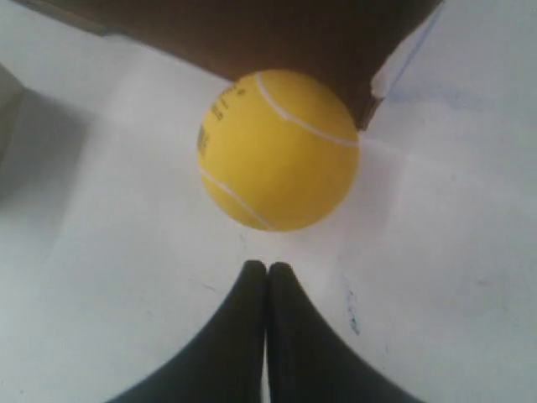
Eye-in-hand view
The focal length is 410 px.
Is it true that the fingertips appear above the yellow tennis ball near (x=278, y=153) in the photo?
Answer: no
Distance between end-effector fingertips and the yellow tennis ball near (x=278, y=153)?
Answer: approx 0.042 m
